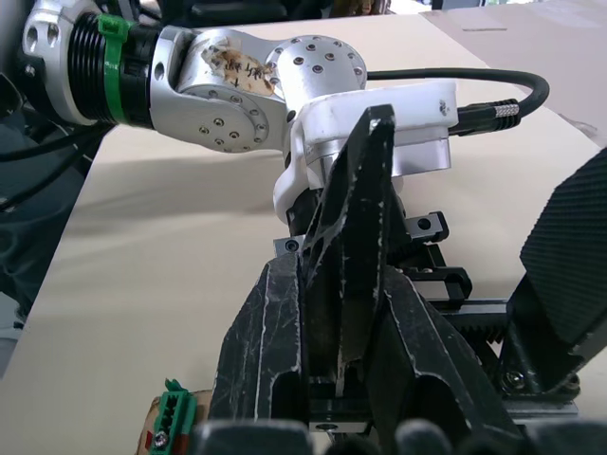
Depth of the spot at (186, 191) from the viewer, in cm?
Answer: 25.9 cm
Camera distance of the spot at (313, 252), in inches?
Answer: 3.0 in
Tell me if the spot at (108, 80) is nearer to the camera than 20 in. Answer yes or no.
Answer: Yes
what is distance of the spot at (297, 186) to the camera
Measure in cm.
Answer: 15.9 cm
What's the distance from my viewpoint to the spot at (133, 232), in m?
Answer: 0.234 m
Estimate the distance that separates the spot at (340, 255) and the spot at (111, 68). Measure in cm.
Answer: 17.4 cm
